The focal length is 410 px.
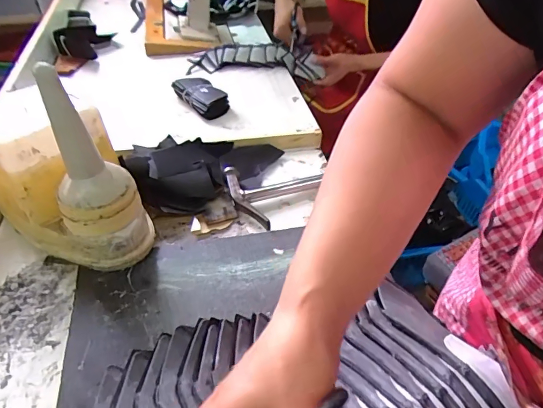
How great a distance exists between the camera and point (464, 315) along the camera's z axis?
1.416ft

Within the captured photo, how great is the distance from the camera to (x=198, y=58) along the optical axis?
119.4 cm

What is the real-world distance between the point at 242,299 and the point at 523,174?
0.38 meters

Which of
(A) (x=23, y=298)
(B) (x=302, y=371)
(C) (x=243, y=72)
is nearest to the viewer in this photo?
(B) (x=302, y=371)

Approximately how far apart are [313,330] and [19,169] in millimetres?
452

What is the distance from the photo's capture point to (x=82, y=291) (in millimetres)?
525

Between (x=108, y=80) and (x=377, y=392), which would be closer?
(x=377, y=392)

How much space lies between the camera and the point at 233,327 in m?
0.39

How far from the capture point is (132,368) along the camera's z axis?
373 millimetres

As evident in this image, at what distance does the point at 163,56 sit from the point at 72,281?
34.94 inches

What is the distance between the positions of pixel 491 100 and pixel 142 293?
43.8 cm

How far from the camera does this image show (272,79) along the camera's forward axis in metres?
1.08

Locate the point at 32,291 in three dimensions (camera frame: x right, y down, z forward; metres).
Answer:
(-0.324, 0.119, 0.555)

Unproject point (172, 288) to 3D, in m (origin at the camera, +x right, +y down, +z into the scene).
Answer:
(-0.126, 0.107, 0.524)

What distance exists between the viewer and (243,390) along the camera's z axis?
224mm

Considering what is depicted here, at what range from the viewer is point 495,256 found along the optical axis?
25.4 centimetres

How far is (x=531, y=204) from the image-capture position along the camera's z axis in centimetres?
21.4

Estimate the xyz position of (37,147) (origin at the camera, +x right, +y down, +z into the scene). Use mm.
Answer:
(-298, -71, 521)

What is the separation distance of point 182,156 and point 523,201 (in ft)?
1.92

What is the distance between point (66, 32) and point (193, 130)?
0.65 meters

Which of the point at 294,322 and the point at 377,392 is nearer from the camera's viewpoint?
the point at 294,322

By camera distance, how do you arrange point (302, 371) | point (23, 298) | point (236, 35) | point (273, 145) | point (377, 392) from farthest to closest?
1. point (236, 35)
2. point (273, 145)
3. point (23, 298)
4. point (377, 392)
5. point (302, 371)

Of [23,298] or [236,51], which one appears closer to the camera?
[23,298]
